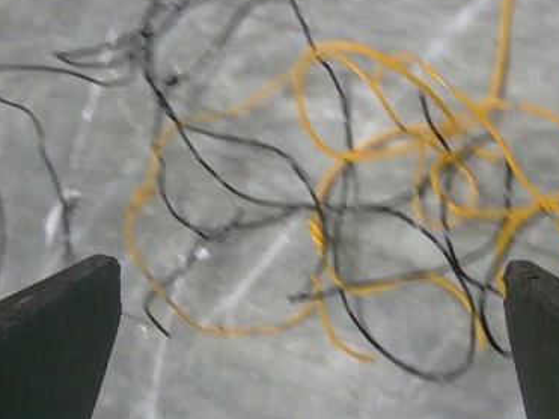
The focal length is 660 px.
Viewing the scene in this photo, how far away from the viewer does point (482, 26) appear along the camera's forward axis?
0.761 ft

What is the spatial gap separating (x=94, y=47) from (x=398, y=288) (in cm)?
18.8

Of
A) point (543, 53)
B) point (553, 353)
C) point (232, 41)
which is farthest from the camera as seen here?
point (232, 41)

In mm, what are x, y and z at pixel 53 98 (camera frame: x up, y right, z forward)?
(55, -111, 333)

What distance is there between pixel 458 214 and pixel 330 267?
55mm

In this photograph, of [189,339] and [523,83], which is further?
[189,339]

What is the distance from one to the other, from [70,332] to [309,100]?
164 millimetres

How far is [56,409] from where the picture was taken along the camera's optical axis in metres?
0.120

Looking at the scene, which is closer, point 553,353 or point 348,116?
point 553,353

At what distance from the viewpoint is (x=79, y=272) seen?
0.442 ft

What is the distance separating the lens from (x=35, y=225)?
33.5 centimetres

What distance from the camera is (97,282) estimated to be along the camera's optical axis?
0.452 ft

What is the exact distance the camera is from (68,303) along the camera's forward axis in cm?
12.5

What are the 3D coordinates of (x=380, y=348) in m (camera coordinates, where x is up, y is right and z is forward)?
(-0.053, 0.039, 0.247)

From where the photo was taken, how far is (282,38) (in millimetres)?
272

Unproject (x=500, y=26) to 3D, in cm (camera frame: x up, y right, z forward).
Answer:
(6.6, 8.0, 22.9)

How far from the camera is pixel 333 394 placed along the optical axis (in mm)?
256

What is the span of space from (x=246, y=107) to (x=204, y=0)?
0.055 metres

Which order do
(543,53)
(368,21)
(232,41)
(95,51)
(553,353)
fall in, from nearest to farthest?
1. (553,353)
2. (543,53)
3. (368,21)
4. (232,41)
5. (95,51)

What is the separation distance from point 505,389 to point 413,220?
0.223 feet

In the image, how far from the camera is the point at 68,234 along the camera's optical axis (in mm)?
324

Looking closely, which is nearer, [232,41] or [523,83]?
[523,83]

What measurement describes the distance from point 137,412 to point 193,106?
5.47 inches
